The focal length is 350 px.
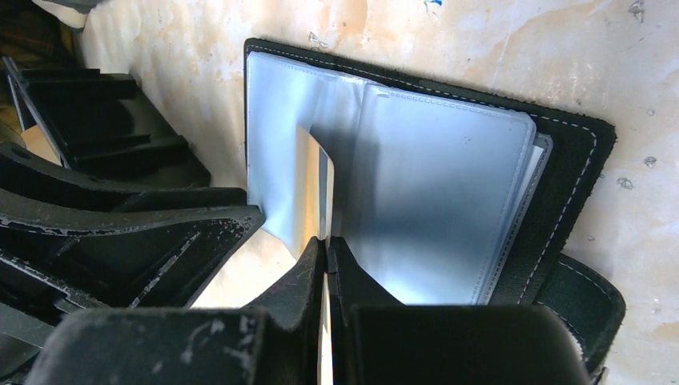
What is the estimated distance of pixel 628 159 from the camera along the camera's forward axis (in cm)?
9.0

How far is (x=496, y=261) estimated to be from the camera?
11.3 cm

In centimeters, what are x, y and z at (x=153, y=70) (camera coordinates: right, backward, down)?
(-14.5, -26.8, -9.6)

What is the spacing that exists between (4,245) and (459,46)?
176mm

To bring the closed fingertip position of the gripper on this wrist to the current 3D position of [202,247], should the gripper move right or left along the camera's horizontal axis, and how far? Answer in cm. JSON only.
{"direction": "left", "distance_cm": 6.7}

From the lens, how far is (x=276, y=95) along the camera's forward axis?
0.16 m

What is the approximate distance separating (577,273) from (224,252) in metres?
0.16

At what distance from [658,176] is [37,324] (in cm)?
21.5

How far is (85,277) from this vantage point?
0.15 meters

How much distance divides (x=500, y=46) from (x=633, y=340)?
95 mm

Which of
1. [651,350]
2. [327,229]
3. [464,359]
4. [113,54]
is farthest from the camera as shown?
[113,54]

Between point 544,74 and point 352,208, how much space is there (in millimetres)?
84

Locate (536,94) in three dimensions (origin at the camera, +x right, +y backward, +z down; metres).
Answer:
(0.058, -0.101, -0.029)

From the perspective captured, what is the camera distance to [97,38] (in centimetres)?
33.0

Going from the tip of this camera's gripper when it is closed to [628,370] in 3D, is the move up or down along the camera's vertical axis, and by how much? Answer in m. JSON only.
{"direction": "down", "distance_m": 0.033}

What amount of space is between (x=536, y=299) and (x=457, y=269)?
2.6 cm

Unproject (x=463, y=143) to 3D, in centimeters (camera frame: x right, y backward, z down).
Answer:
(3.9, -11.0, -1.6)

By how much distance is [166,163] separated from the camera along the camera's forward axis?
0.778 feet

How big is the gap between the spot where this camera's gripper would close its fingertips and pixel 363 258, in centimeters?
1.6

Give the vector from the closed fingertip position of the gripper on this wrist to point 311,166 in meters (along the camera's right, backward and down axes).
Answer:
(-0.008, -0.003, -0.033)

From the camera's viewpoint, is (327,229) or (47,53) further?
(47,53)

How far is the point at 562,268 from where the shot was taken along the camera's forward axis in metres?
0.11

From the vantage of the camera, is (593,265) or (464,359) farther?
(593,265)

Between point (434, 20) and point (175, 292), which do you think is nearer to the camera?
point (434, 20)

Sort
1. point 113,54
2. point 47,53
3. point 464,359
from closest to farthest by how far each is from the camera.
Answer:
point 464,359
point 113,54
point 47,53

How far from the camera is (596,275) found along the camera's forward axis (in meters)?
0.10

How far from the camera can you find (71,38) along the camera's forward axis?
377 mm
